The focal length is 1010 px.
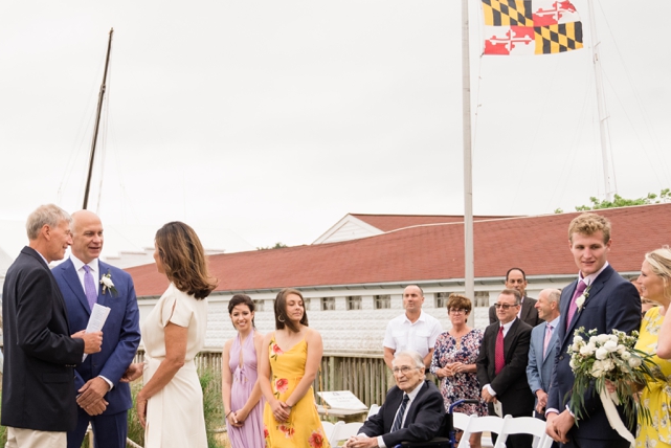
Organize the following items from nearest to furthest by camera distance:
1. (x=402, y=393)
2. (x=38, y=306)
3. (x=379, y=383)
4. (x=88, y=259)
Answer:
(x=38, y=306) < (x=88, y=259) < (x=402, y=393) < (x=379, y=383)

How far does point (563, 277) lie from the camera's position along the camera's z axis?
23.3 metres

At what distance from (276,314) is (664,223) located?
66.1ft

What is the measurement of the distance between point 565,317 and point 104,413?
282 centimetres

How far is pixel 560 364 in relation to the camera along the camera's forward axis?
6043 mm

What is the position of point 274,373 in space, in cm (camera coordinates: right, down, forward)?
(-51, 123, 825)

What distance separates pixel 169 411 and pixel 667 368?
2.64m

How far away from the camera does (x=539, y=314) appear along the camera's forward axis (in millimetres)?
9215

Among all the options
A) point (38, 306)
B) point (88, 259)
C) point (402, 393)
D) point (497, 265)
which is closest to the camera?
point (38, 306)

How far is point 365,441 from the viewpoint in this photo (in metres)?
7.66

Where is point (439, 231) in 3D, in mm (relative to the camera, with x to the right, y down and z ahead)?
(3236, 277, 32610)

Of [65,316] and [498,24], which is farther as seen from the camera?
[498,24]

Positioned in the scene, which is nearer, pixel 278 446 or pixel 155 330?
pixel 155 330

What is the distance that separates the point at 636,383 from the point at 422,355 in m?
5.40

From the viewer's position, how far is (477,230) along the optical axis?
3045 centimetres

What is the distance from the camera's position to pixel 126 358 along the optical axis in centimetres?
606

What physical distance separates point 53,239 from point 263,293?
27632mm

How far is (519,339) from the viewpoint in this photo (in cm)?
948

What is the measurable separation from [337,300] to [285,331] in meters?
22.3

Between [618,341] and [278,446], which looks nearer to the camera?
[618,341]

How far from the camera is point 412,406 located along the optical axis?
7.64 metres

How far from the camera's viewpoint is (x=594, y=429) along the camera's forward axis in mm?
5588

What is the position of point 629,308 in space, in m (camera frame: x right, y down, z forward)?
(1.58, 0.46, 5.67)
